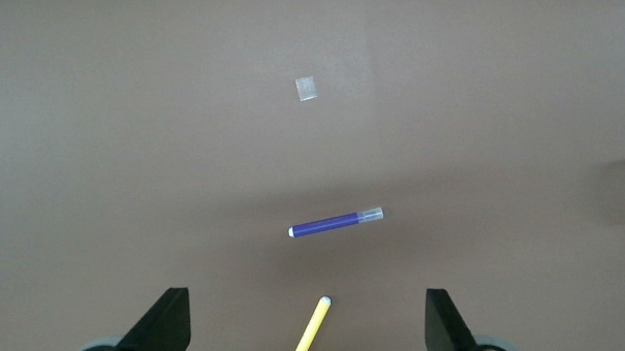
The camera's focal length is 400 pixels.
The purple pen at (337,225) on the left side of the tool? Write 1 for yes and 0 for no.
=> 0
What's the distance from my viewpoint to the purple pen at (337,225), in inches? Leave out the unit.
=> 22.0
